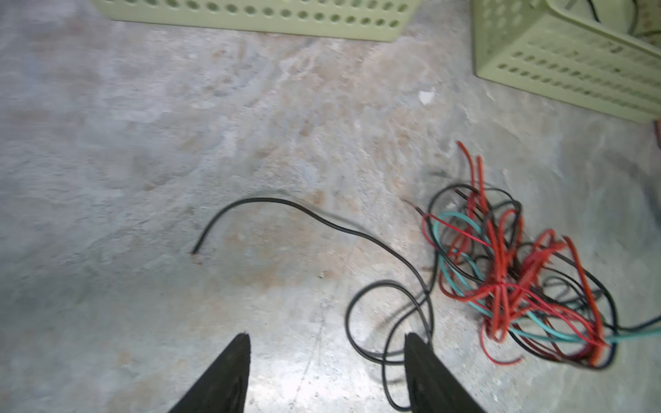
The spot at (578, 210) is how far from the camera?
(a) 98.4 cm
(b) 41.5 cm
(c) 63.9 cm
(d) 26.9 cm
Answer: d
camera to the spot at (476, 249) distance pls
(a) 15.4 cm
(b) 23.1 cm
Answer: b
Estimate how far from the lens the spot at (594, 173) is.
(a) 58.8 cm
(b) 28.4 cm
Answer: b
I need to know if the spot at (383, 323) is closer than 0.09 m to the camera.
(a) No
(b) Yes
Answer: a
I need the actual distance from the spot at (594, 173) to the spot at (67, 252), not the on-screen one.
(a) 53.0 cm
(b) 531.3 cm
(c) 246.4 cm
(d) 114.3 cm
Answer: a
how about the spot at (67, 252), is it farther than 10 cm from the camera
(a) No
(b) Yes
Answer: b
